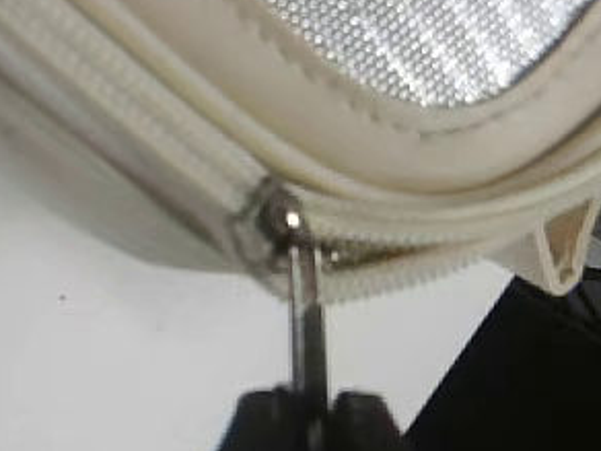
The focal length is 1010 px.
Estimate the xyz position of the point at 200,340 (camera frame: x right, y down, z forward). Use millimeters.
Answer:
(-25, 29, 258)

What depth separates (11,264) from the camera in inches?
9.23

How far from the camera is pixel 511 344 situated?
0.695 m

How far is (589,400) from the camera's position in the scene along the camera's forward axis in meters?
0.635

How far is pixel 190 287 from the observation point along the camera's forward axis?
255mm

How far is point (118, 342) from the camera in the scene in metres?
0.248

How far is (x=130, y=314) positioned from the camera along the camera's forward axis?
0.249 meters

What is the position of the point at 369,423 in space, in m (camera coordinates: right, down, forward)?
(0.007, 0.021, 0.109)

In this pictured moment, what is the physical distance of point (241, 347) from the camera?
0.263 meters

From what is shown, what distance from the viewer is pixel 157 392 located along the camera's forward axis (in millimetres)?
254

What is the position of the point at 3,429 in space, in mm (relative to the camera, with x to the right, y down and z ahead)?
(-70, 48, 239)

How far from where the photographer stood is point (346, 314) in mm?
276
